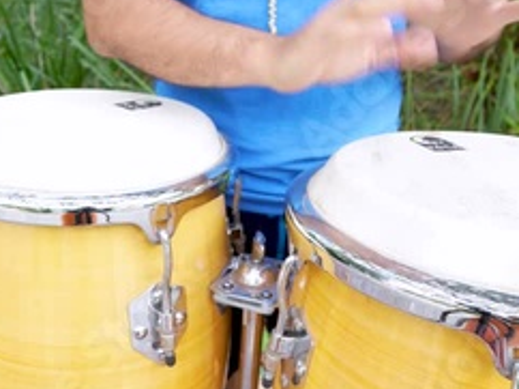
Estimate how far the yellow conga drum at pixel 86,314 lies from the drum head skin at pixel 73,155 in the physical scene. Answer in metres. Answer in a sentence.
The distance from the drum head skin at pixel 73,155 to the yellow conga drum at pixel 86,314 is 0.151 metres.
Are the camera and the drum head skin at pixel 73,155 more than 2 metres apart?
no
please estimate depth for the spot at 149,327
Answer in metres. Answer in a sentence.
The scene depth at the spot at 149,327 is 0.924 metres.
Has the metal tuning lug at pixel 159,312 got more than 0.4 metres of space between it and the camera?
yes
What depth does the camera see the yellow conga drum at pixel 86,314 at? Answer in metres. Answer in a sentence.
From where the picture was taken, the yellow conga drum at pixel 86,314 is about 0.907 metres away.
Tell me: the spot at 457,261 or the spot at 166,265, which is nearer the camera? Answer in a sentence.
In the depth comparison of the spot at 457,261 and the spot at 166,265, the closer one is the spot at 457,261.
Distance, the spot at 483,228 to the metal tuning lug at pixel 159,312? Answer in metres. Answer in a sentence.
Between the spot at 483,228 and the metal tuning lug at pixel 159,312, the distance is 0.323 metres.
